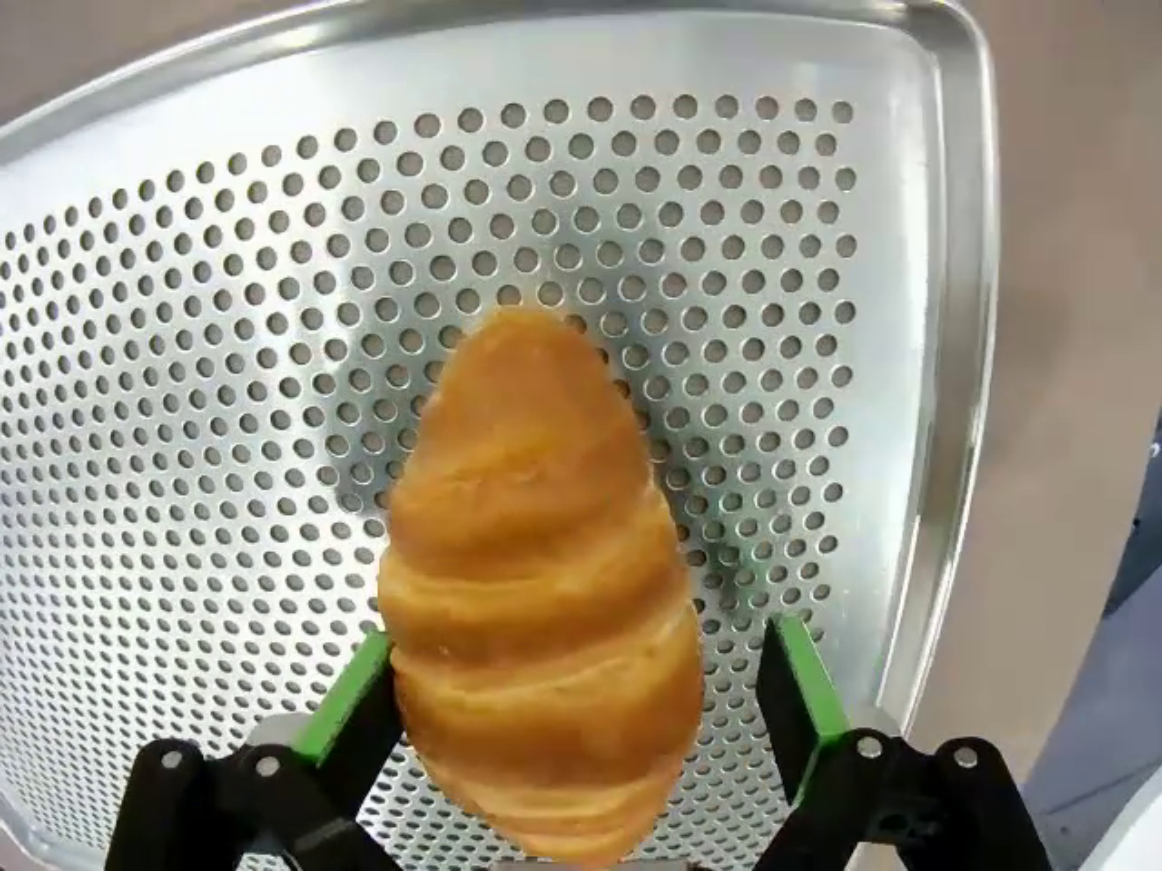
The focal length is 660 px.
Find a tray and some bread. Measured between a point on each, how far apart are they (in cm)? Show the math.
Tray: at (260, 225), depth ≈ 11.8 cm
Bread: at (538, 612), depth ≈ 10.6 cm
Difference in the image plane ≈ 9.3 cm
Depth difference = 11.8 - 10.6 = 1.2 cm
Distance = √(difference in the image plane² + depth difference²) = √(9.3² + 1.2²) = 9.4 cm
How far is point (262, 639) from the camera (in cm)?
15.6
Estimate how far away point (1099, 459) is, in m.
0.146
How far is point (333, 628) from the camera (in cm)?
15.5
